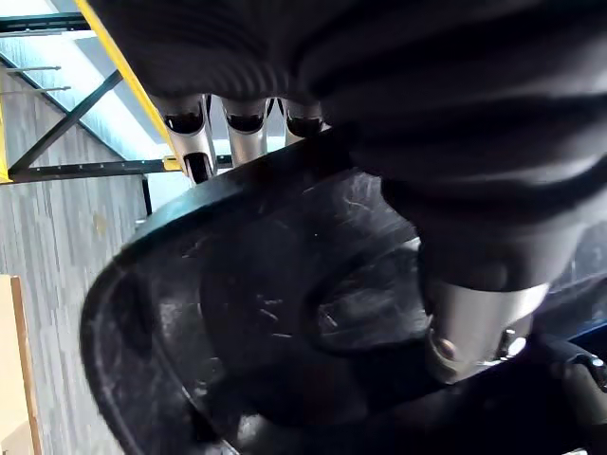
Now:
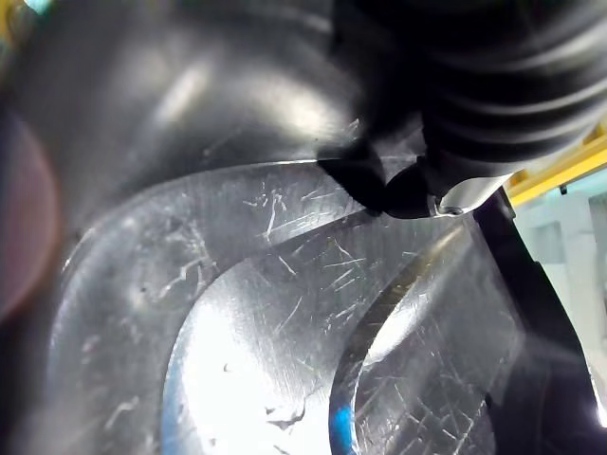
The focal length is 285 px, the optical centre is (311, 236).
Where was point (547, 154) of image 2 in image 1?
moved
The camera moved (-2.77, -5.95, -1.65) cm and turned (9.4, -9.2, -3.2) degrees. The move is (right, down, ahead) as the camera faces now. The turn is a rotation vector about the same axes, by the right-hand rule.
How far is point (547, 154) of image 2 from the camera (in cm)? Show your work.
In image 1: it moved, so can't triangulate
Depth ≈ 6.7 cm
